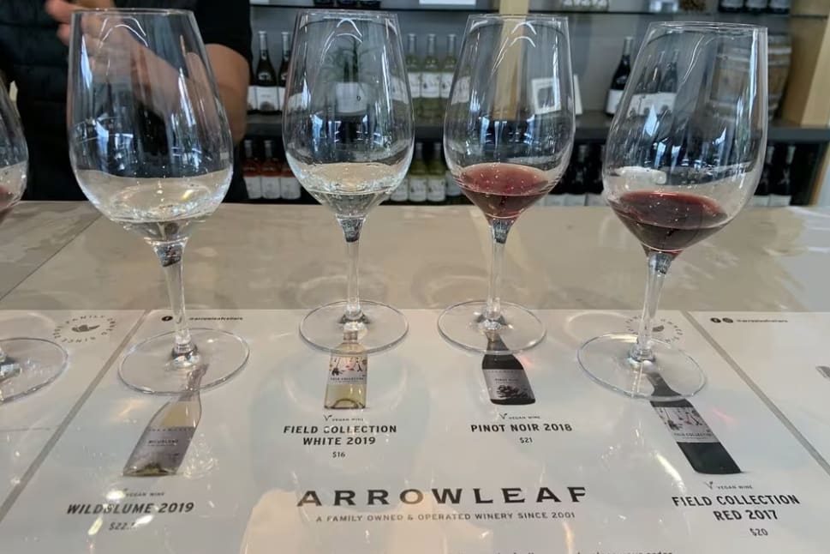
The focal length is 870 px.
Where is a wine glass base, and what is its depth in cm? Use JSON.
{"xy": [175, 374], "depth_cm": 46.6}
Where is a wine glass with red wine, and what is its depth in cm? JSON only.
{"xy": [680, 176], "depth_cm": 47.4}
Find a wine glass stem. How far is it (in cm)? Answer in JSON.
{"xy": [176, 293], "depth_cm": 47.3}
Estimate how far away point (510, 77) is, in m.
0.492
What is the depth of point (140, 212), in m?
0.441
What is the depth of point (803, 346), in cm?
50.6
